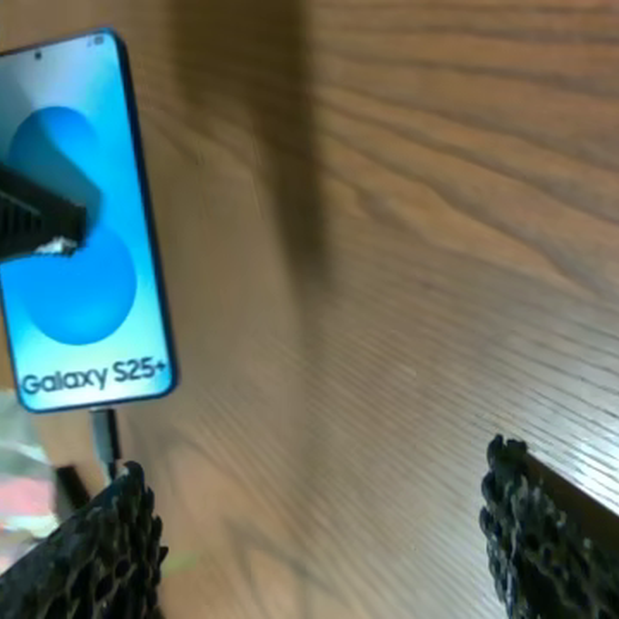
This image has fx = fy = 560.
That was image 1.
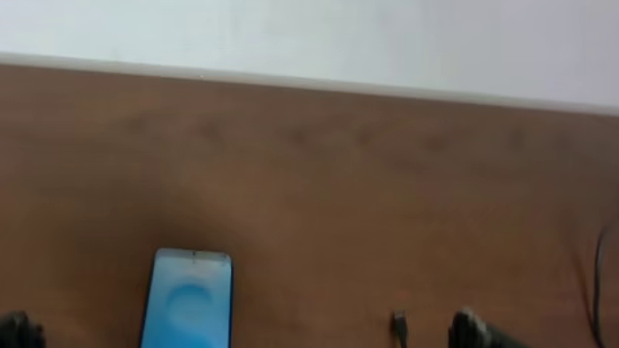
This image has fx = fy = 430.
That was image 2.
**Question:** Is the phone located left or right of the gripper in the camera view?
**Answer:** left

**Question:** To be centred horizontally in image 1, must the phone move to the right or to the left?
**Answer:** right

